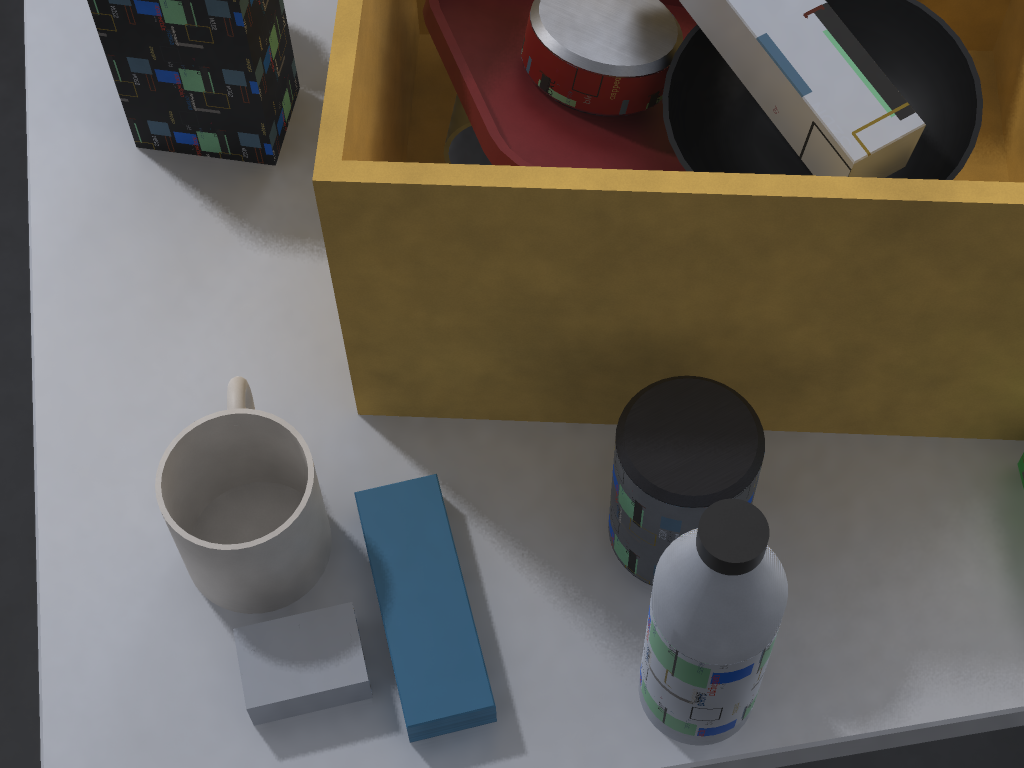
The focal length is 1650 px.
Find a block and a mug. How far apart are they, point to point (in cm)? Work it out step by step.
Block: pixel (302, 663), depth ≈ 84.6 cm
Mug: pixel (242, 501), depth ≈ 91.7 cm
Gap in the image plane ≈ 8.9 cm
Depth gap = 91.7 - 84.6 = 7.1 cm
Straight-line distance = √(gap in the image plane² + depth gap²) = √(8.9² + 7.1²) = 11.4 cm
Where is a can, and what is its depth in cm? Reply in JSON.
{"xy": [678, 464], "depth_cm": 80.5}
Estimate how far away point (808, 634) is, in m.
0.877
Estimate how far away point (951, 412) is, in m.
0.911
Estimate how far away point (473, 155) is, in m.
1.022
